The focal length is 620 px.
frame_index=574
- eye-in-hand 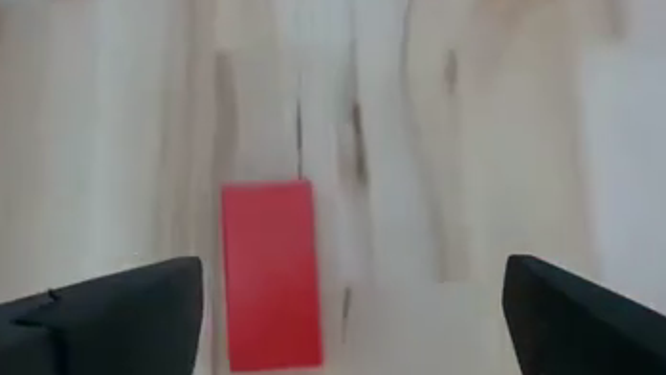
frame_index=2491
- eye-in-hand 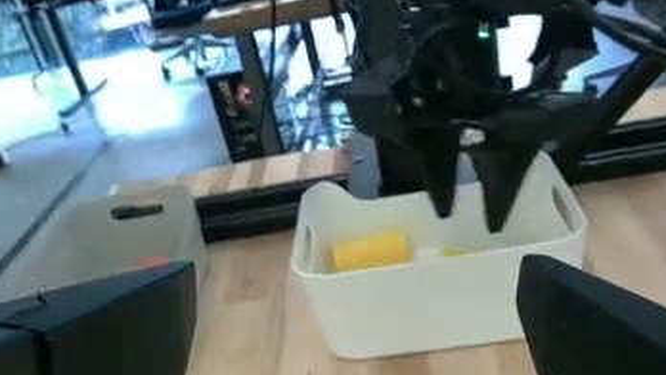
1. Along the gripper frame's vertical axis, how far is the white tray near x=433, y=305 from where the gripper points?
Down: 16.9 centimeters.
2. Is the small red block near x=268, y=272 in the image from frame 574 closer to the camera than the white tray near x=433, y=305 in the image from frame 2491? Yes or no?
Yes.
